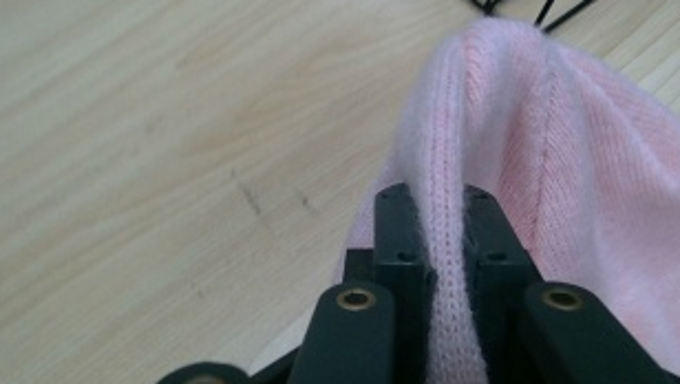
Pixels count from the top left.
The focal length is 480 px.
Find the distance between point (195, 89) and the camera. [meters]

About 0.273 m

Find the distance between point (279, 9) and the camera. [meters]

About 0.285 m

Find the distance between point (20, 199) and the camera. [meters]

About 0.265 m

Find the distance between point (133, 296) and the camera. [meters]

About 0.230 m

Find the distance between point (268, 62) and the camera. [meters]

About 0.270 m

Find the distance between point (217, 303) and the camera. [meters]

About 0.221 m

